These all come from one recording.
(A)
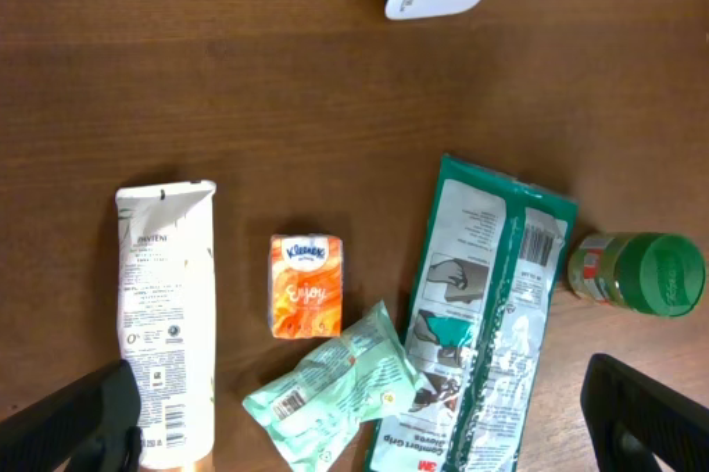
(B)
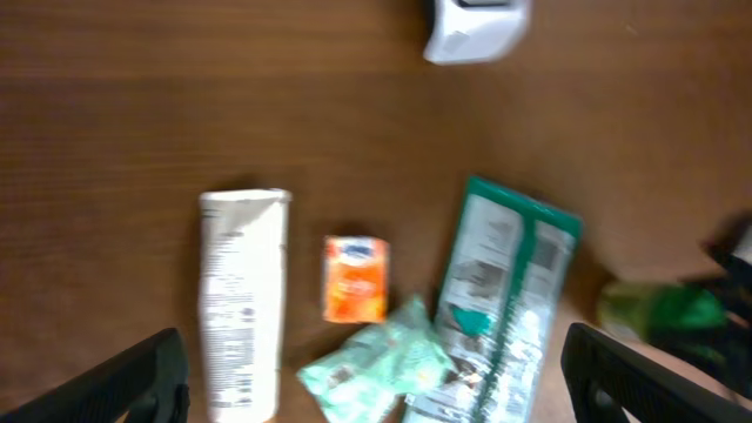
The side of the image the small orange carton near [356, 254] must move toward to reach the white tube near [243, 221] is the left.
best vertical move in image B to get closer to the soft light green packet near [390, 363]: down
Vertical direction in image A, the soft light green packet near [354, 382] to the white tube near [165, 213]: up.
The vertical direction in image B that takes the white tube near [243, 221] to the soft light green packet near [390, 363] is down.
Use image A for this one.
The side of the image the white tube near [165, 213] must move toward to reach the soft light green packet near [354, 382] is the right.
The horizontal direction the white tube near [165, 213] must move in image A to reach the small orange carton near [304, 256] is right.
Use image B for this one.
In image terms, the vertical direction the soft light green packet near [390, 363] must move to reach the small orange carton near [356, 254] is up.
